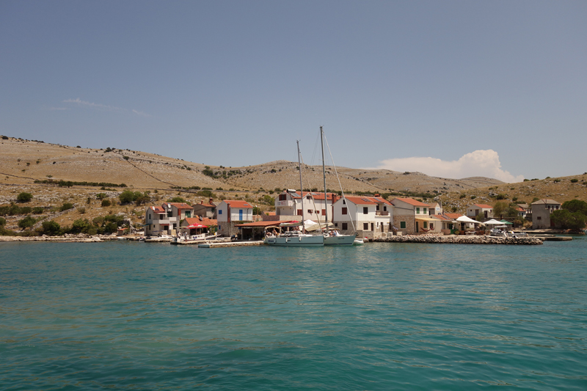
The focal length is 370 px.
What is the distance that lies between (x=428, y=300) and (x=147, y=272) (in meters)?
20.3

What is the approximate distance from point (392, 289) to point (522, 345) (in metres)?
8.89

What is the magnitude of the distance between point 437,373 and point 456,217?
218 feet

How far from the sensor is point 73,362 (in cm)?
968

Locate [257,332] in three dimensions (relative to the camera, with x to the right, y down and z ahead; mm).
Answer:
(-1195, 4515, 12039)

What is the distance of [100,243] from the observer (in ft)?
196

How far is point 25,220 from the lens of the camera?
73.0m

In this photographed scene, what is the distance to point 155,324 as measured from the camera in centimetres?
1314

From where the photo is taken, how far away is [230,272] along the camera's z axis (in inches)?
1067

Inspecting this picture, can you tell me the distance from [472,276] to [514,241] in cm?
3197

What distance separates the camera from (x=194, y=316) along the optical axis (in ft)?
46.7

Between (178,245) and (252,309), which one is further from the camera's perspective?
(178,245)

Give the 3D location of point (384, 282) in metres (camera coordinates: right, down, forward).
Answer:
(5.37, 5.13, 21.67)

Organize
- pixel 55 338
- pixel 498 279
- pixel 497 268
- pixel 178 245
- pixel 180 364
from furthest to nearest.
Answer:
pixel 178 245
pixel 497 268
pixel 498 279
pixel 55 338
pixel 180 364

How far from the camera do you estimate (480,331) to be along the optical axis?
1192 centimetres

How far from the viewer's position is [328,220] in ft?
209

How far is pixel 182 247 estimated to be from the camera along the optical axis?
5256cm

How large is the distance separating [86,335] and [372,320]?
9.79 meters

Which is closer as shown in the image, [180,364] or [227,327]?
[180,364]

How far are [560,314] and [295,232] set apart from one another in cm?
3973

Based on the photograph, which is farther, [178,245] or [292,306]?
[178,245]

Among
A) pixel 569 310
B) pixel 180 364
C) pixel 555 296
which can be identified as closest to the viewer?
pixel 180 364

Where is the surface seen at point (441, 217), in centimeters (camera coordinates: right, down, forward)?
(2575, 383, 6372)
